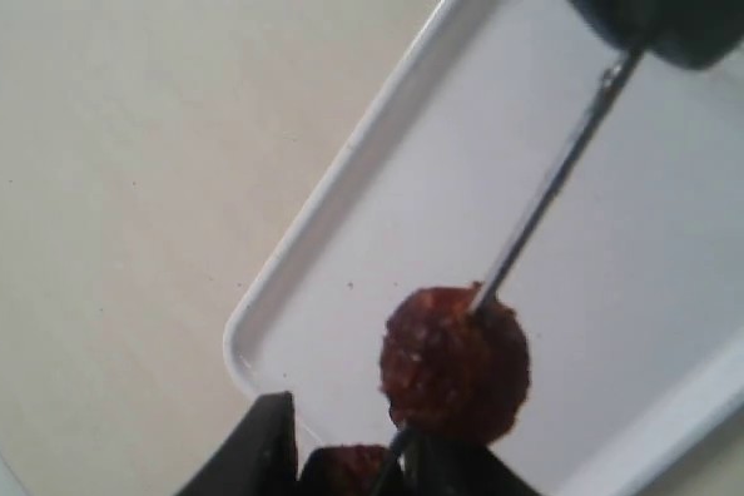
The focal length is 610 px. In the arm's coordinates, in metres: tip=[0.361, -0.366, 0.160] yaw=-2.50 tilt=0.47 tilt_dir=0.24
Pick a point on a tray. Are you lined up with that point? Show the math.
Tray: pixel (625, 287)
Where the gripper would land: (349, 436)
Error right in the picture ≈ 0.045 m
Error up in the picture ≈ 0.002 m
Picture right, in the arm's axes = (cos(yaw), sin(yaw)) = (cos(-2.50), sin(-2.50)) = (-0.801, -0.598)
Picture up, in the arm's axes = (-sin(yaw), cos(yaw)) = (0.598, -0.801)
Move = error right * picture right + error up * picture up = 0.045 * (-0.801, -0.598) + 0.002 * (0.598, -0.801) = (-0.035, -0.029) m
Goal = tip + move = (0.361, -0.366) + (-0.035, -0.029) = (0.326, -0.395) m
Distance to move = sqrt((-0.035)^2 + (-0.029)^2) = 0.045 m
Lined up (within 0.02 m)? 0.045 >= 0.02, so no
